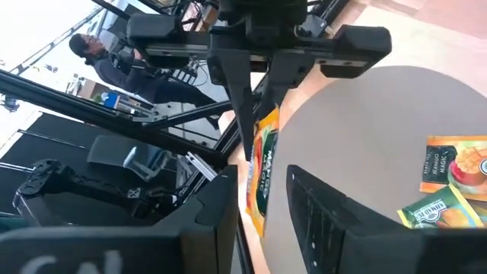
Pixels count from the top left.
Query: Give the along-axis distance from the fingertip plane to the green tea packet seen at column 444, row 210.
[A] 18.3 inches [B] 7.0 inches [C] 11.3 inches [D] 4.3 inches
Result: D
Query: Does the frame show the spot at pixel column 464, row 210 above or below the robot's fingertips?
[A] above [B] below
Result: B
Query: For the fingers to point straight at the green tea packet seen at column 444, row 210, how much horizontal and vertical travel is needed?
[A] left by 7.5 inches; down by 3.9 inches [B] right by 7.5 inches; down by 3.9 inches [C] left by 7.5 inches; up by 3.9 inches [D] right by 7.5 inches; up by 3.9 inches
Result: B
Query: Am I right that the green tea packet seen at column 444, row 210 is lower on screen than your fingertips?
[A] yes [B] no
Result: A
